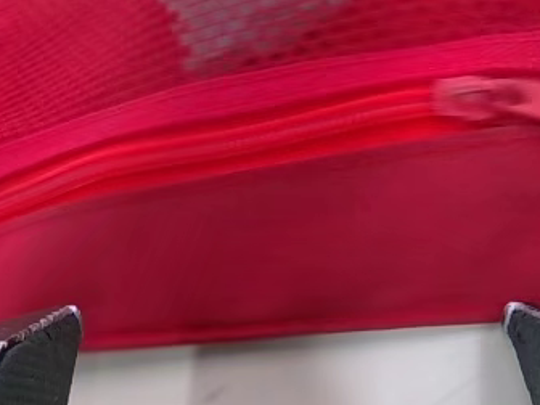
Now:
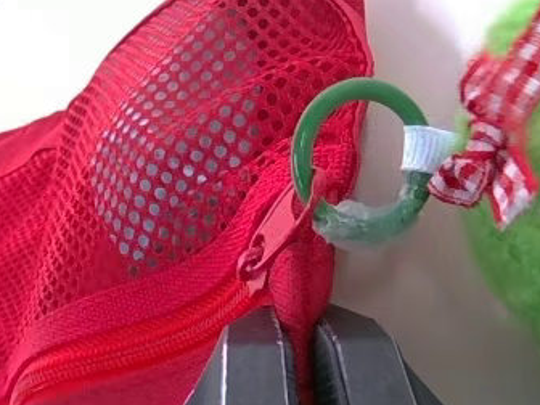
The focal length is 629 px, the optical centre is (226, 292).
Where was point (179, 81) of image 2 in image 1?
out of view
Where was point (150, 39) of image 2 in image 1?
out of view
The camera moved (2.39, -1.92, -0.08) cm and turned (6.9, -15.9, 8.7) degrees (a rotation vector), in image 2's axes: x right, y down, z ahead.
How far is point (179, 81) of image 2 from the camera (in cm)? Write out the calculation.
Match in image 1: out of view, so can't triangulate
Depth by eye ~ 14.3 cm
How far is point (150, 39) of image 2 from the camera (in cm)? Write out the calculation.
Match in image 1: out of view, so can't triangulate
Depth by eye ~ 15.7 cm
